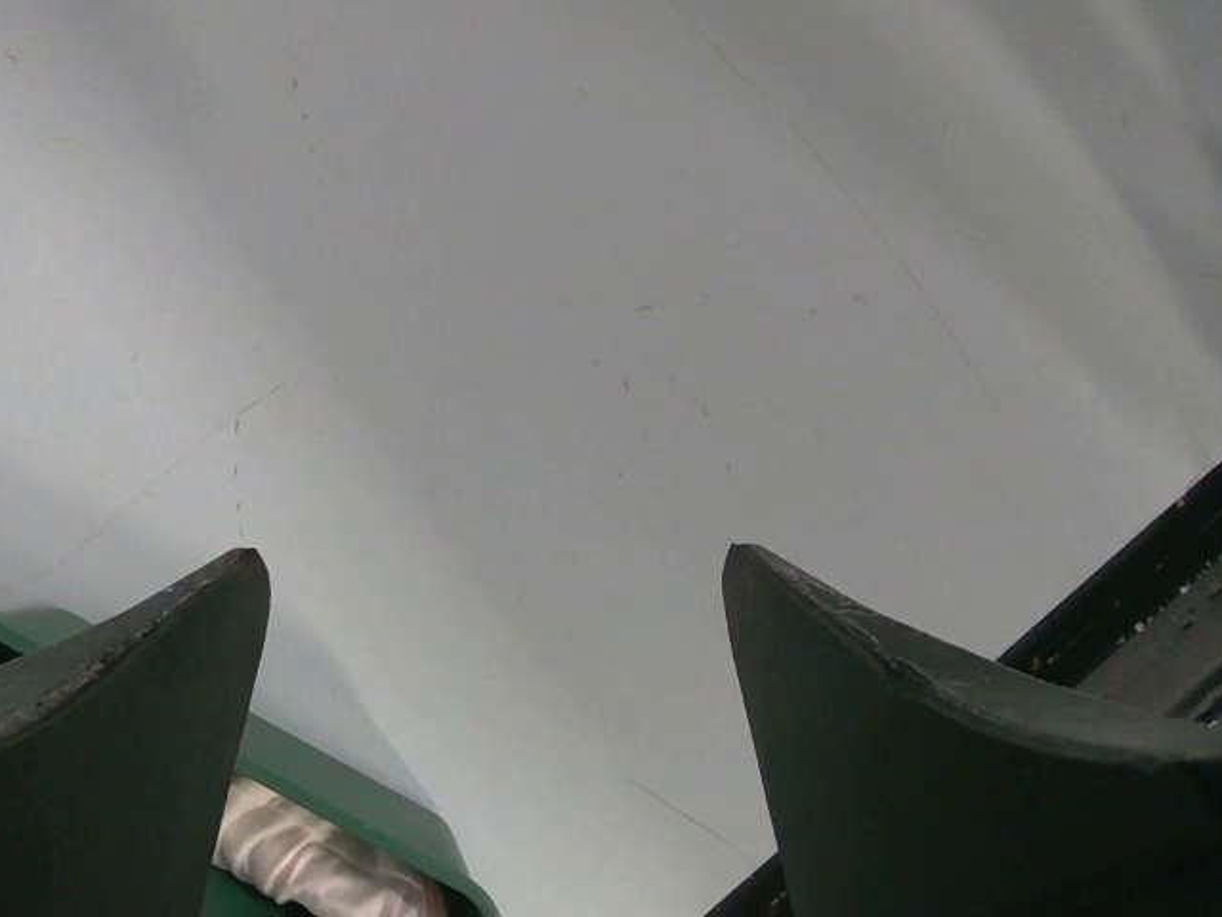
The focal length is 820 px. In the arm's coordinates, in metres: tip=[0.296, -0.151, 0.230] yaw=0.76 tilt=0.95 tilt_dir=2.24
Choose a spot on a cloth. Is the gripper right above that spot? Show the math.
Cloth: pixel (314, 868)
Where the gripper would land: (437, 539)
Gap right in the image ~ -0.049 m
Gap up in the image ~ -0.124 m
Image right, in the arm's axes = (cos(yaw), sin(yaw)) = (cos(0.76), sin(0.76)) = (0.725, 0.689)
Image up, in the arm's axes = (-sin(yaw), cos(yaw)) = (-0.689, 0.725)
Move = gap right * image right + gap up * image up = -0.049 * (0.725, 0.689) + (-0.124) * (-0.689, 0.725) = (0.050, -0.124) m
Goal = tip + move = (0.296, -0.151) + (0.050, -0.124) = (0.346, -0.275) m
Length of the move = sqrt(0.050**2 + (-0.124)**2) = 0.134 m
Lined up (within 0.02 m)? 0.134 >= 0.02, so no
